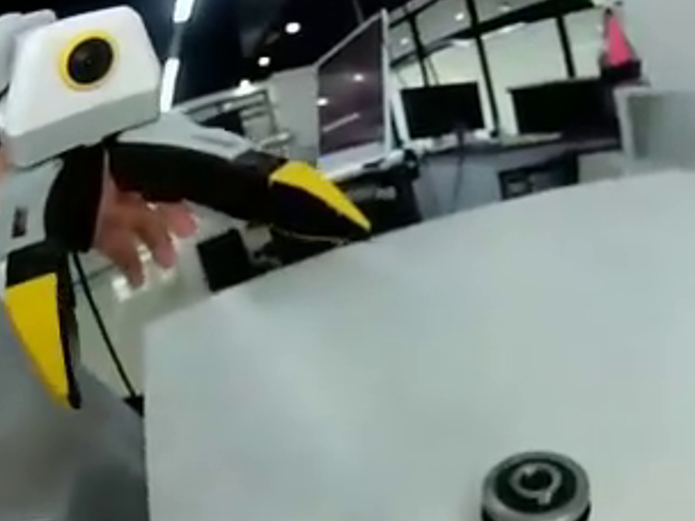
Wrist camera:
**From the camera, how far is the spot at pixel x=439, y=106?**
2.84m

**What depth does the camera see the spot at pixel x=432, y=106 at?**
2.82m

**Estimate the real-world distance between the spot at pixel x=439, y=106 and the spot at pixel x=432, y=106.**
0.05m

**Report the depth value at the spot at pixel x=556, y=177.**
2.27m

**What's the depth to the spot at pixel x=228, y=258?**
4.21m

**Tell me the distance between the spot at pixel x=652, y=152 and the spot at pixel x=547, y=345.**
1.73m

